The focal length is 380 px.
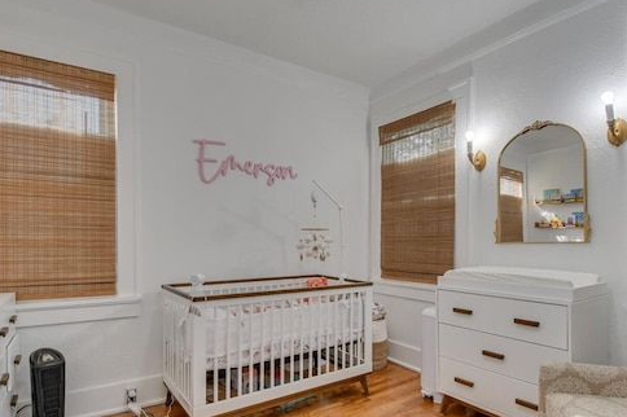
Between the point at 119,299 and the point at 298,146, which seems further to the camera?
the point at 298,146

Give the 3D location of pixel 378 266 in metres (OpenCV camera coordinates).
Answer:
(0.63, 0.55, 3.62)

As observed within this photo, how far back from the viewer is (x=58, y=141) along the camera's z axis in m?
2.43

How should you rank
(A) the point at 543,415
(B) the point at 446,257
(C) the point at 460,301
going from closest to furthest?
(A) the point at 543,415
(C) the point at 460,301
(B) the point at 446,257

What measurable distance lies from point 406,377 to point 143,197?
237 cm

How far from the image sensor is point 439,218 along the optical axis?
300 centimetres

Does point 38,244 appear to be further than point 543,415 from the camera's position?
Yes

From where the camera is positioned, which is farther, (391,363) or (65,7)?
(391,363)

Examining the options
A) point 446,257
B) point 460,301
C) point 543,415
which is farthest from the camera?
point 446,257

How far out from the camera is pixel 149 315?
2634 mm

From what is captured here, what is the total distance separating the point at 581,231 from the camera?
212cm

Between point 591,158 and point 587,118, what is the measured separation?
24cm

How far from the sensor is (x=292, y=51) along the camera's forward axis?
3.08 metres

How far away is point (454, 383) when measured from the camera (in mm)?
2269

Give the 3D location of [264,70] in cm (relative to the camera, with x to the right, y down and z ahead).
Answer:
(-38, -111, 318)

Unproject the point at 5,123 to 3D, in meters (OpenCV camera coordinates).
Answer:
(-1.72, -0.47, 2.30)

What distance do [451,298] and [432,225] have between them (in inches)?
33.5

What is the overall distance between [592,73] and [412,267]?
1.85 m

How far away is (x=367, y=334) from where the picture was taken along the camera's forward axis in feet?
8.92

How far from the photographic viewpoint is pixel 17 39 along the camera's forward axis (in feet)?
7.70

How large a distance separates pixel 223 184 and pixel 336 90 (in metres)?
1.42

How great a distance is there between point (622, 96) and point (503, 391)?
173cm

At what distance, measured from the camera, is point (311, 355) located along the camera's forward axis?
2476mm
